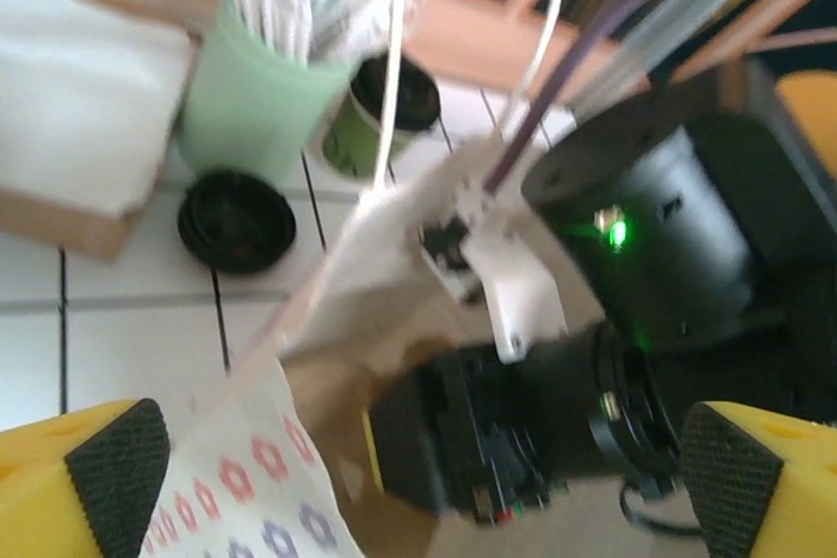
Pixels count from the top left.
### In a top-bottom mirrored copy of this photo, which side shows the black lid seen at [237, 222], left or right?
left

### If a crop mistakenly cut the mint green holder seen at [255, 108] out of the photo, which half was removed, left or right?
left

